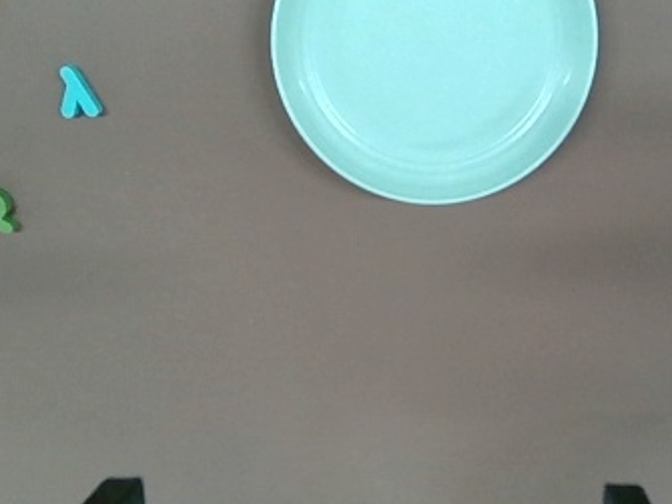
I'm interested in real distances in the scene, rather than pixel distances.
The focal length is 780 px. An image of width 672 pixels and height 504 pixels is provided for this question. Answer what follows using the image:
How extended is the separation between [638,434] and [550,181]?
0.731 feet

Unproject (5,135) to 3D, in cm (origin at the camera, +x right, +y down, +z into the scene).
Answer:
(-21.4, -7.7, 53.2)

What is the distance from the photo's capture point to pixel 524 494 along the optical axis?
616mm

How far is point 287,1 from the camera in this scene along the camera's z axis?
0.463 metres

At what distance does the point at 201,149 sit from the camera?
525mm

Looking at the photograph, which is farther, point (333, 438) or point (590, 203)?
point (333, 438)

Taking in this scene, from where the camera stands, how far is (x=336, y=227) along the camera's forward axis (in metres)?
0.540

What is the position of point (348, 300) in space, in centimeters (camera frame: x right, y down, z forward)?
(1.0, 3.4, 56.0)

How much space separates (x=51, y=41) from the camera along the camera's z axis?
0.506m

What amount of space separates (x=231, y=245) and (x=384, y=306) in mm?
115

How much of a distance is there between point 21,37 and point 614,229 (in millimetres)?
409

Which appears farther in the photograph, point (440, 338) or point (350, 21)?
point (440, 338)

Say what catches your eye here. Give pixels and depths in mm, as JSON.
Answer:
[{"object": "green plate", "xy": [438, 39], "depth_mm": 480}]

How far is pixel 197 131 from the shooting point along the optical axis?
52.1cm

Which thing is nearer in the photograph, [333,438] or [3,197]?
[3,197]

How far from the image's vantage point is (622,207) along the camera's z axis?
51.7cm

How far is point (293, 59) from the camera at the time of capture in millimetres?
480

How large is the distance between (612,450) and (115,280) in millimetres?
396
